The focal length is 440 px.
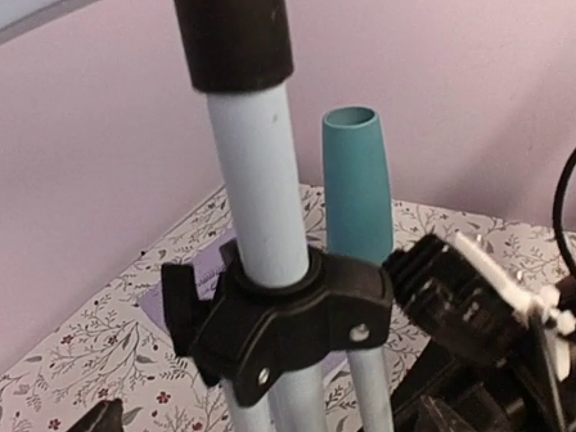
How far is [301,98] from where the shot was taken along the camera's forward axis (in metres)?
0.80

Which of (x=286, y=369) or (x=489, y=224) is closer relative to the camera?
(x=286, y=369)

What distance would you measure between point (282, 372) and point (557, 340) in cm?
12.0

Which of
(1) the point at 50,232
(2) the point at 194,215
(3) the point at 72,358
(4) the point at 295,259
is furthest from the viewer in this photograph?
(2) the point at 194,215

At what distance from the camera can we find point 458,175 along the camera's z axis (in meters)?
0.72

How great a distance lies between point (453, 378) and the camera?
17.7 cm

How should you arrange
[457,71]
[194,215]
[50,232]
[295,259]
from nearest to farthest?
[295,259], [50,232], [457,71], [194,215]

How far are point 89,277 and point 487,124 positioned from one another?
681 millimetres

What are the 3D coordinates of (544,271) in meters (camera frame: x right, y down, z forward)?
(0.365, 0.081, 0.549)

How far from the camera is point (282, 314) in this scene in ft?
0.38

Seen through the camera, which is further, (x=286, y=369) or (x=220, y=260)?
(x=220, y=260)

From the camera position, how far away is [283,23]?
0.307 feet

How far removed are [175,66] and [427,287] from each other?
28.15 inches

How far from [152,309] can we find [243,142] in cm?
54.7

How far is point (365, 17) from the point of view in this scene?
655 mm

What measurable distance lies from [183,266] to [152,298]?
20.32 inches

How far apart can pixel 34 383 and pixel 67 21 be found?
19.83 inches

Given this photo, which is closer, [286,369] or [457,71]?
[286,369]

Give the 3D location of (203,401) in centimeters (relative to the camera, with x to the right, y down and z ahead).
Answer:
(-9.3, 20.9, 45.6)

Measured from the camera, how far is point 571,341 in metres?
0.16

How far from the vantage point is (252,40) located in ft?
0.29

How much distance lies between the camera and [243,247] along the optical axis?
11.6 centimetres

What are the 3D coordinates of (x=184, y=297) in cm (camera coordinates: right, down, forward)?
(-3.2, 2.6, 13.3)
